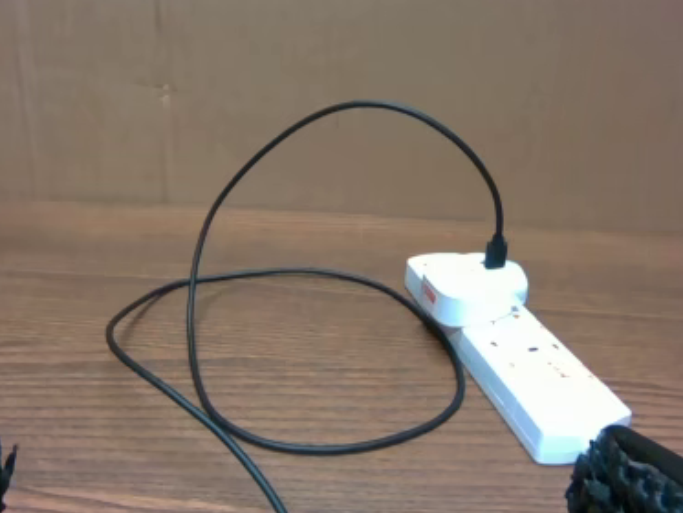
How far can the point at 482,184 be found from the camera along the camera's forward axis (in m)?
0.619

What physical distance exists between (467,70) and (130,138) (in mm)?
345

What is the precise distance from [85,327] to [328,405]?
191 mm

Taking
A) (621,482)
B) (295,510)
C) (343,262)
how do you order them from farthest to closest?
(343,262) > (295,510) > (621,482)

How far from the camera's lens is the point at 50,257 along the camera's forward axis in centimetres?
50.8

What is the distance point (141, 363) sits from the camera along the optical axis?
0.390 m

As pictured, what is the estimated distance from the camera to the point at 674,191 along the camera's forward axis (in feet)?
2.032

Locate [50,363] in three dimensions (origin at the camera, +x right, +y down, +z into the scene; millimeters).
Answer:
(-193, 71, 383)

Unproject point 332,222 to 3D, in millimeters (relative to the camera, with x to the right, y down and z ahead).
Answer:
(-10, -35, 608)

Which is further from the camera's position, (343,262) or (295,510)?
(343,262)

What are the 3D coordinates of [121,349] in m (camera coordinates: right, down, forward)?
(-0.152, 0.064, 0.402)

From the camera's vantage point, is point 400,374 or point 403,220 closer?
point 400,374

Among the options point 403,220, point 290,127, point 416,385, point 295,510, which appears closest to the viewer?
point 295,510

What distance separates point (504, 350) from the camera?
1.266ft

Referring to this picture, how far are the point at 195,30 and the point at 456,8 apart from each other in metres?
0.246

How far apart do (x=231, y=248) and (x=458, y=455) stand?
0.290 m

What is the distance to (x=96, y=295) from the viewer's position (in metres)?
0.459

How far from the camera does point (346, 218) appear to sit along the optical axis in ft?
2.017

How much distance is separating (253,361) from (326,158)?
0.273 metres

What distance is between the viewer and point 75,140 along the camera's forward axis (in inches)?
23.70

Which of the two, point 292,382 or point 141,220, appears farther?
point 141,220

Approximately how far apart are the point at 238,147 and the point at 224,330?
0.241 m

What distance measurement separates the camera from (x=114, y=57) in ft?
1.854
